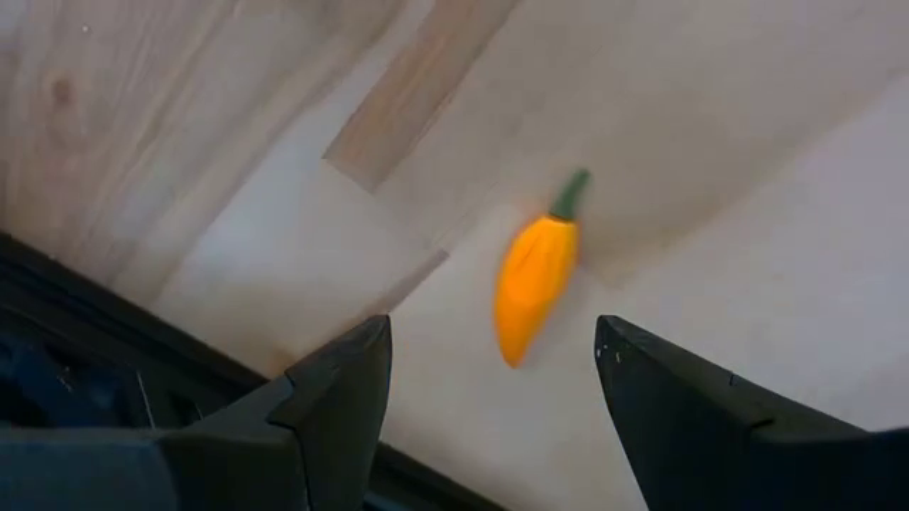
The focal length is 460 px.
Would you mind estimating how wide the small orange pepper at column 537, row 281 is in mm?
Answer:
approximately 19 mm
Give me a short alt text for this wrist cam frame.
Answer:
A small pepper lies on a pale wooden surface between dark gripper fingers.
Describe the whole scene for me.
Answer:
A small yellow-orange pepper with a green stem lies on a light wood-grain surface. Two dark gripper fingers come in from the bottom of the frame, one on either side. A black edge runs diagonally across the lower left, with dark and bluish shapes beyond it.
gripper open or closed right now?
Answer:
Open, fingers spread apart.
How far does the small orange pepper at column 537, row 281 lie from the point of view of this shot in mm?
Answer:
approximately 128 mm
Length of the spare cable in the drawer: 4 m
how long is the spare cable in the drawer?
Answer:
The spare cable in the drawer is 4 m long.
